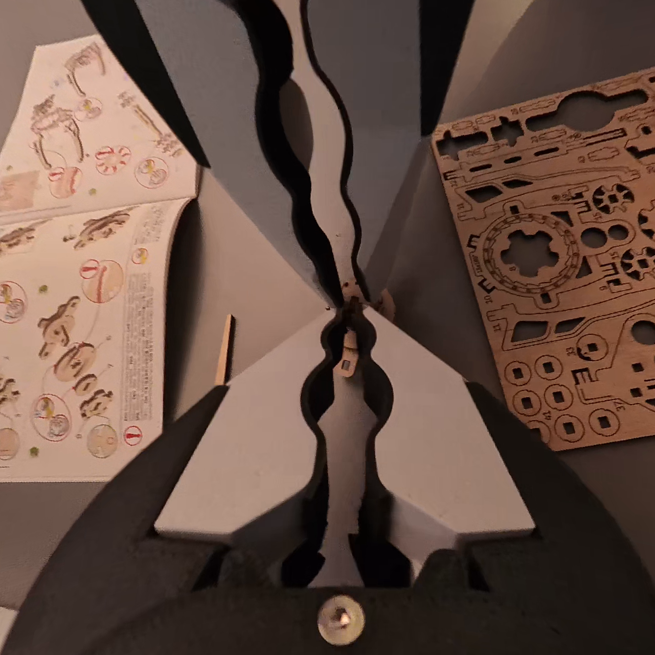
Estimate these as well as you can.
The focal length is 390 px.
The range from the camera to the open instruction booklet near 46,308 is 21 cm.
The range from the camera to the thin wooden stick near 224,349 is 19 cm.
The range from the camera to the laser-cut wooden parts sheet near 646,258 is 16 cm.
